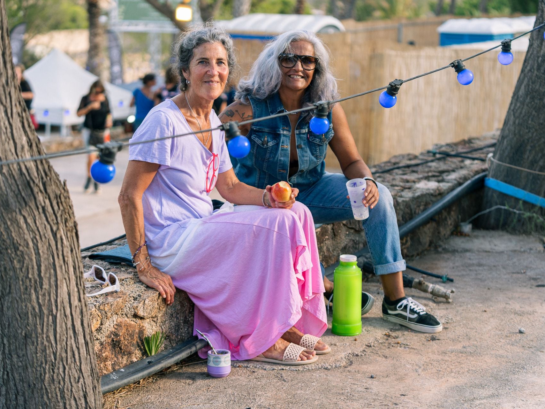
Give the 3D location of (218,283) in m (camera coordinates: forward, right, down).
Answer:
(2.91, -0.24, 0.34)

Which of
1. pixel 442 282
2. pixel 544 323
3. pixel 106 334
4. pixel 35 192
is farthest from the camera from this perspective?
pixel 442 282

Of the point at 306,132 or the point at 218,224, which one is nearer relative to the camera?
the point at 218,224

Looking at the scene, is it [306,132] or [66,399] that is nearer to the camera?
[66,399]

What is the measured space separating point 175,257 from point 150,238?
0.15m

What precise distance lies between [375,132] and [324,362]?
28.1ft

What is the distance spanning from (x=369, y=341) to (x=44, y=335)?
1690 millimetres

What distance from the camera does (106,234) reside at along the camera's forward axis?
289 inches

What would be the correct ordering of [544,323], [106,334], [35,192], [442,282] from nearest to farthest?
[35,192] → [106,334] → [544,323] → [442,282]

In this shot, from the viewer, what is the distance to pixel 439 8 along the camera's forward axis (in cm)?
3886

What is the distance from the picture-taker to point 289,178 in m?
3.60

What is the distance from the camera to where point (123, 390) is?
2.73 meters

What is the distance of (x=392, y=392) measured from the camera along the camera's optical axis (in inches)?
107

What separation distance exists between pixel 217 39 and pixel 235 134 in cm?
95

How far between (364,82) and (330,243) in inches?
300

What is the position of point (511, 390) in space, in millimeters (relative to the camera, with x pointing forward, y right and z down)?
(2691, 975, 760)

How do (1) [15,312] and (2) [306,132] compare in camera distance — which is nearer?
(1) [15,312]

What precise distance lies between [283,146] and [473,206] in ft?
8.12

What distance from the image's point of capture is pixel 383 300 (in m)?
3.47

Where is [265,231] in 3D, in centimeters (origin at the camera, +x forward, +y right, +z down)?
(285, -3, 12)

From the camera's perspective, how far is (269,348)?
3004 mm

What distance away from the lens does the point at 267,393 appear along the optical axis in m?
2.70

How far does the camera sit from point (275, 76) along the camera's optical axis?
11.3ft
